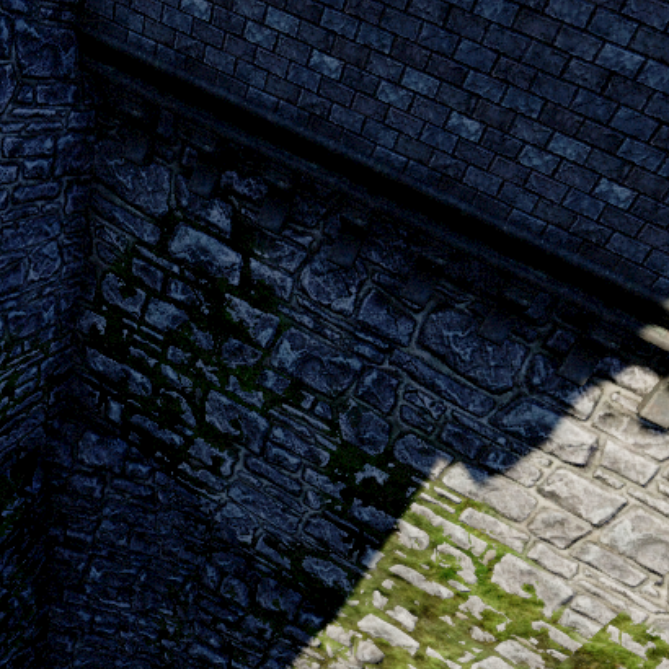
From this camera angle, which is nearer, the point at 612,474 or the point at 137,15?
the point at 137,15

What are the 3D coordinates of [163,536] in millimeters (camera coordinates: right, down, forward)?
(-3165, 3759, 9597)

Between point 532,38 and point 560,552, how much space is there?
6.26m

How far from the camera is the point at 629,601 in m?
7.03

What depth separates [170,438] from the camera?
8.82 metres

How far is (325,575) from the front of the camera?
8.86 meters

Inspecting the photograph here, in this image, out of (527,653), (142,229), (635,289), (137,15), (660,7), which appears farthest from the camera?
(527,653)

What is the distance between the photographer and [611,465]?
637 cm

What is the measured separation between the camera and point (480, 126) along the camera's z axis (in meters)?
4.98

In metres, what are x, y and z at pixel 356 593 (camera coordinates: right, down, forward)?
(0.38, 4.43, 8.78)

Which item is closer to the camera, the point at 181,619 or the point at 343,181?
the point at 343,181

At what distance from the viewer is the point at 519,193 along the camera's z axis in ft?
16.7

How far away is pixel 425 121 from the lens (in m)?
5.13

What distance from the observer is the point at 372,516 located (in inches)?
314

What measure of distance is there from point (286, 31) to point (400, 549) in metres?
7.10

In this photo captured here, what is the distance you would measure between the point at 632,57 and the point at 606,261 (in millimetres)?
1735

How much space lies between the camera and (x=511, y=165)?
5.02 meters

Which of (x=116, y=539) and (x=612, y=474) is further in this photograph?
(x=116, y=539)

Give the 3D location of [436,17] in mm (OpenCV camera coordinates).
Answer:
(916, -2837, 4768)

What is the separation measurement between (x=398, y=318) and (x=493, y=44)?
308 cm

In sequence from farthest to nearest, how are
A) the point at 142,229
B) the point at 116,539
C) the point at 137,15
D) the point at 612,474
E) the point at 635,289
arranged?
the point at 116,539
the point at 142,229
the point at 612,474
the point at 137,15
the point at 635,289

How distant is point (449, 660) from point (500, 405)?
507cm

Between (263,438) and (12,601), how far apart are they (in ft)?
18.8
